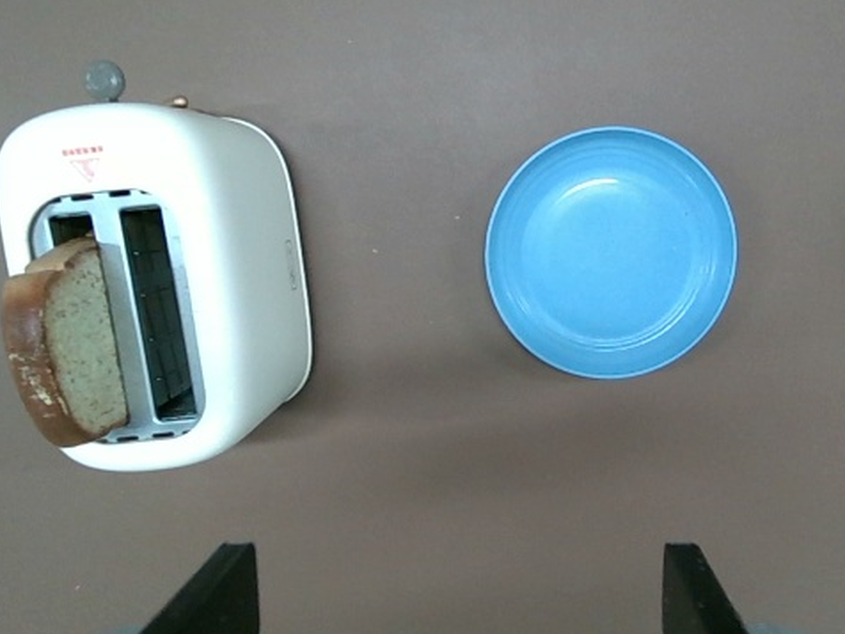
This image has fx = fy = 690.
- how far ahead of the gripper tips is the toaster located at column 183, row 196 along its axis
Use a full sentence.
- Along where the gripper points, the separation between its tips and the toaster located at column 183, row 196 is 24.0cm.
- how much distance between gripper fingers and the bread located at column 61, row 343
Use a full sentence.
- The straight-line distance between the gripper tips and the bread located at column 61, row 343 is 29.3cm.
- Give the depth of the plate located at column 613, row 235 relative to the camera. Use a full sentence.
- The scene depth at the plate located at column 613, row 235 is 55.6cm.
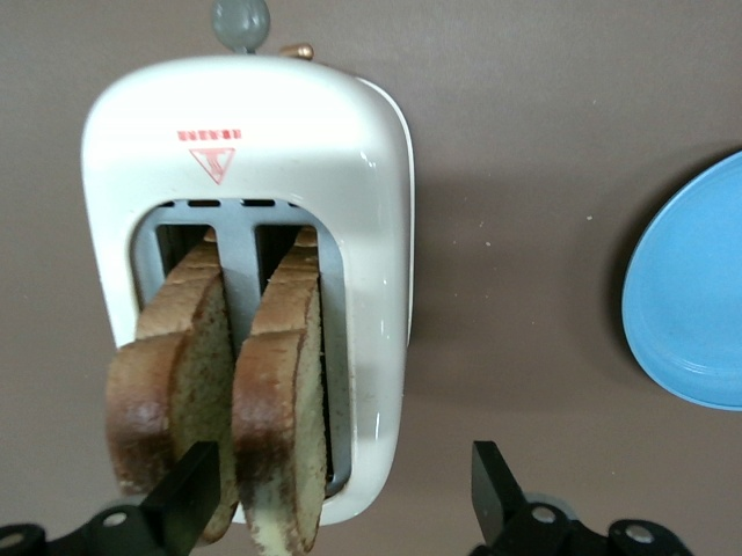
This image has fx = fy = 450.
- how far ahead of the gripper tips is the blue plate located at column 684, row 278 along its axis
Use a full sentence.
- Along where the gripper points, the separation between its tips and the blue plate located at column 684, row 278 is 16.2cm.
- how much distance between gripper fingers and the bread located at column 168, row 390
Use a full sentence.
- The straight-line distance between the gripper tips and the bread located at column 168, row 390 is 6.6cm.
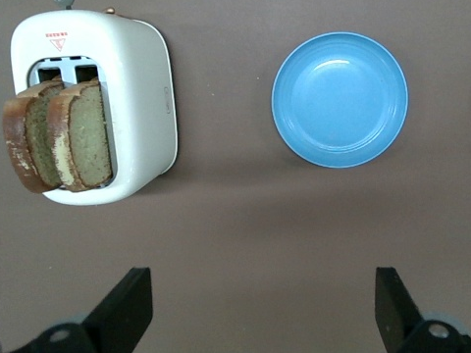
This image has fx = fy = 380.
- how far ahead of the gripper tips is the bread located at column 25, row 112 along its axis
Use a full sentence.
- Along where the gripper points, the separation between its tips and the bread located at column 25, row 112 is 20.0cm.
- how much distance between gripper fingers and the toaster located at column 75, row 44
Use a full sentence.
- The straight-line distance between the gripper tips and the toaster located at column 75, row 44 is 36.4cm.
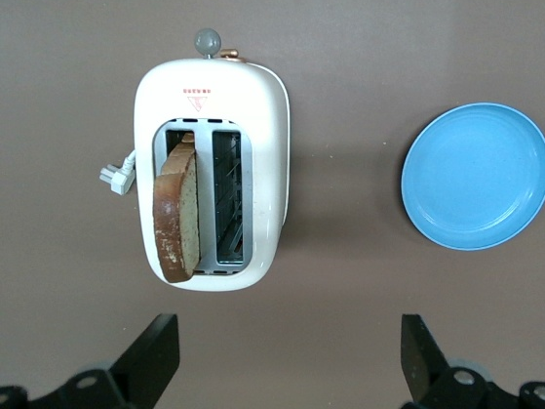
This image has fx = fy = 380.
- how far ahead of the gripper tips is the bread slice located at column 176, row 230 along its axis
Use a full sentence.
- Along where the gripper points, the separation between its tips and the bread slice located at column 176, row 230 is 12.2cm.
